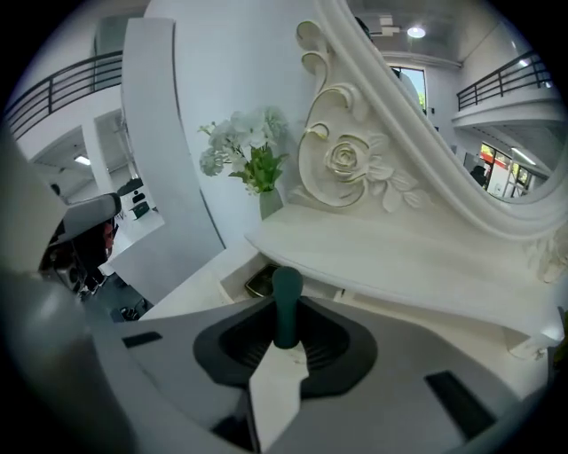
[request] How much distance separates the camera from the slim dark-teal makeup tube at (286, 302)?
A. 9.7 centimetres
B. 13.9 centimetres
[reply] A
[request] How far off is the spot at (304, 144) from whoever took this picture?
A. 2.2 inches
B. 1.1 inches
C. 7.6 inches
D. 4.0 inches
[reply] C
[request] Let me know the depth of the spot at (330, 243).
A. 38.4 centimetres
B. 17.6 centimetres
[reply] B
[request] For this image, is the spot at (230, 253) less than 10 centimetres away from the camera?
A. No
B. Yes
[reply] A
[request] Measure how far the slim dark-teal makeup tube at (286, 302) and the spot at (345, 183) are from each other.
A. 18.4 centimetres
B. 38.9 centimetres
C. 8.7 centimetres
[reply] A
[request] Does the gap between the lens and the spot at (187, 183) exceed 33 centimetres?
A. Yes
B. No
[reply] A
